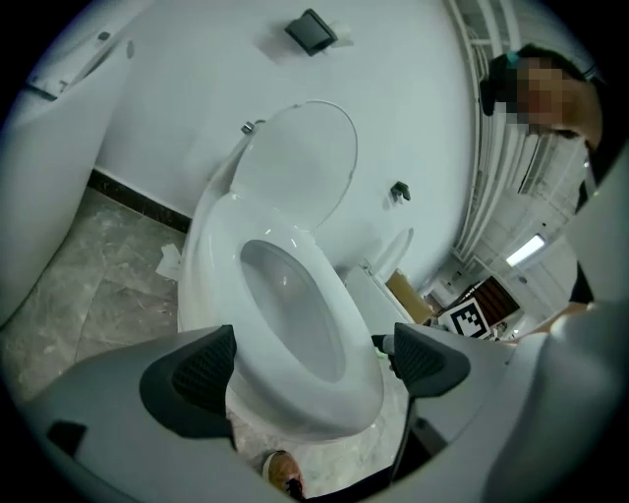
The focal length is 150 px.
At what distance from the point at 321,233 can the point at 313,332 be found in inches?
31.24

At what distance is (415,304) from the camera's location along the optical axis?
1347mm

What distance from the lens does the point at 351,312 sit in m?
0.32

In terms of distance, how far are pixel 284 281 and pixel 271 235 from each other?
14.2cm

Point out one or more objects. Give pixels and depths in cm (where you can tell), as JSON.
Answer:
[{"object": "lid", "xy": [294, 162], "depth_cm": 38.1}, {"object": "seat", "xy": [218, 286]}]

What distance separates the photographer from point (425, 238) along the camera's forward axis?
1.92 m

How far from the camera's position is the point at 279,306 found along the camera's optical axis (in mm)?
407

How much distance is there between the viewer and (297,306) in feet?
1.22

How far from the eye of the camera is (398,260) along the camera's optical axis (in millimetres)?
1284

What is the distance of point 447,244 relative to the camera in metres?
2.84

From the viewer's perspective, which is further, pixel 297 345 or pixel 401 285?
pixel 401 285

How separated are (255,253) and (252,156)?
9.85 inches

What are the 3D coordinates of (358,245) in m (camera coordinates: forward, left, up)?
(1.304, -0.379, 0.072)

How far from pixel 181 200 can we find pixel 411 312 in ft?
6.58

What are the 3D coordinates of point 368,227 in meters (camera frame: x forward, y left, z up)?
(1.202, -0.438, 0.217)

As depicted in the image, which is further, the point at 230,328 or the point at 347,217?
the point at 347,217

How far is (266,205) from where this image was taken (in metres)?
0.40

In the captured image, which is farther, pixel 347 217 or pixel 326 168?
pixel 347 217
